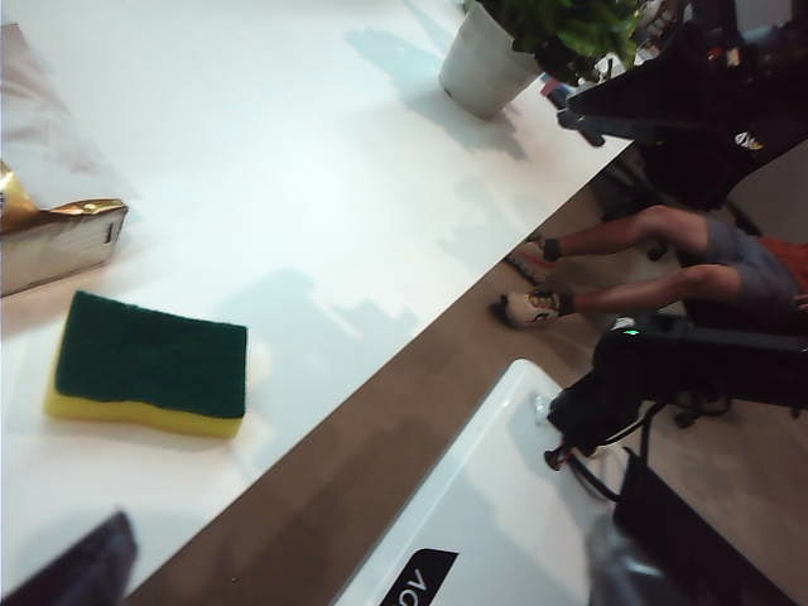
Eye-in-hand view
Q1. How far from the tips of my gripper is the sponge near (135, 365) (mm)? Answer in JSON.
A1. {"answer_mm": 274}

